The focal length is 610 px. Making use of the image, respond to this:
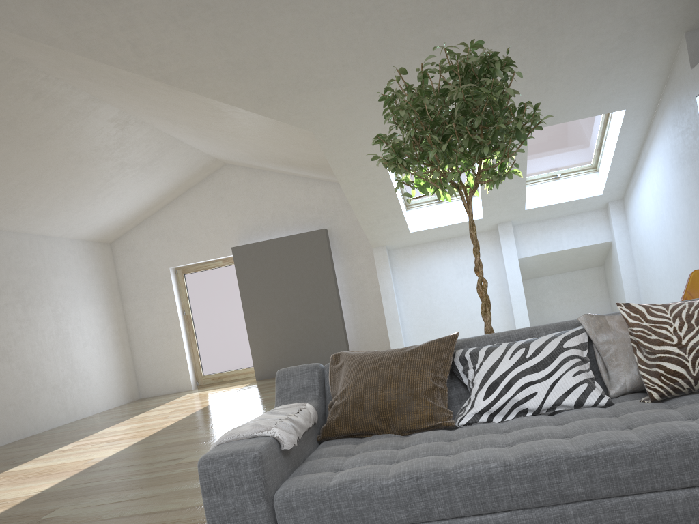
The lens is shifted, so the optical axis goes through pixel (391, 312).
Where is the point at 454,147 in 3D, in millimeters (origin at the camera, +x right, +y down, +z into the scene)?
(277, -721, 2641)

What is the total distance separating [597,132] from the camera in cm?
759

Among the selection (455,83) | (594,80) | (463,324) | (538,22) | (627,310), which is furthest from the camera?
(463,324)

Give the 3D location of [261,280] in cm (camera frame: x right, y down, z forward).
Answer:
(-214, -52, 994)

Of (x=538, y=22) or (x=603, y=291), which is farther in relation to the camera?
(x=603, y=291)

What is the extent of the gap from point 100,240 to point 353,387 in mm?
9342

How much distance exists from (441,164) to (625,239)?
665 centimetres

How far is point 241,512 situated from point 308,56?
4.56 m

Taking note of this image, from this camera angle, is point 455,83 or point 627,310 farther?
point 455,83

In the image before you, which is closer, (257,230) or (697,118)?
(697,118)

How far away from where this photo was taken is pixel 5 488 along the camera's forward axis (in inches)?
186

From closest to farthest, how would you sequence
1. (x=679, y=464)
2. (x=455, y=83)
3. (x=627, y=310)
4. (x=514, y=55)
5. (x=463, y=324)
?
(x=679, y=464)
(x=627, y=310)
(x=455, y=83)
(x=514, y=55)
(x=463, y=324)

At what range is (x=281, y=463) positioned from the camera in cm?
191

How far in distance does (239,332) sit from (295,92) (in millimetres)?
5699

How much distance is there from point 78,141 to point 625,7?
6.14 meters

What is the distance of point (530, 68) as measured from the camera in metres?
5.81

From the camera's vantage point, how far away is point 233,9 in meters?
4.78

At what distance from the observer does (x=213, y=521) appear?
5.83 ft

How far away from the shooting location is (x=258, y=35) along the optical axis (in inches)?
199

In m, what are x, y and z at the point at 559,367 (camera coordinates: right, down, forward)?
(0.59, 0.19, 2.14)

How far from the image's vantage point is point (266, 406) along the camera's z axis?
6.63 metres

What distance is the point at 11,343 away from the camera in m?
7.95

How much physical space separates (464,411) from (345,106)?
15.0 ft
